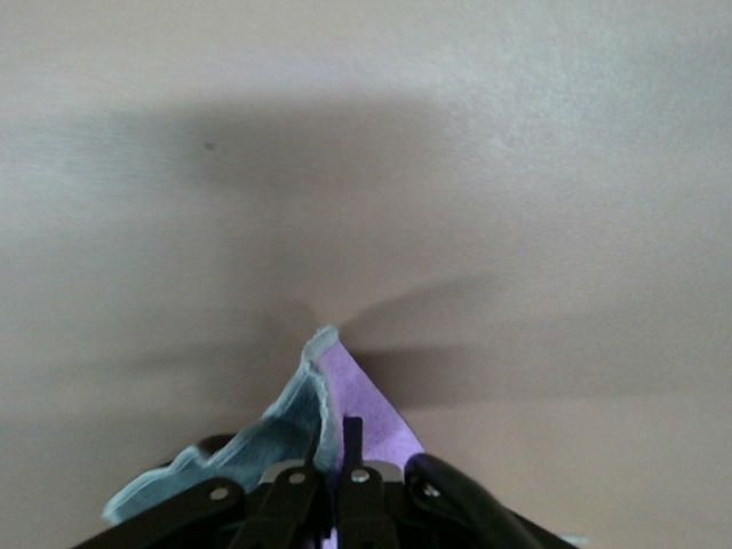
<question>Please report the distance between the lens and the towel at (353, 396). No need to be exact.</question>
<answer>17 cm.</answer>
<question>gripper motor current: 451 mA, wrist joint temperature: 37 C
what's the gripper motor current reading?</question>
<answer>The gripper motor current is 451 mA.</answer>
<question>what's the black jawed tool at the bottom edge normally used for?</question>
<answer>grasping and holding things</answer>
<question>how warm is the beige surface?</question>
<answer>can't tell from a photo</answer>
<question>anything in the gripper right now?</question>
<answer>Yes, it's holding a piece of cloth that shows blue-teal and purple.</answer>
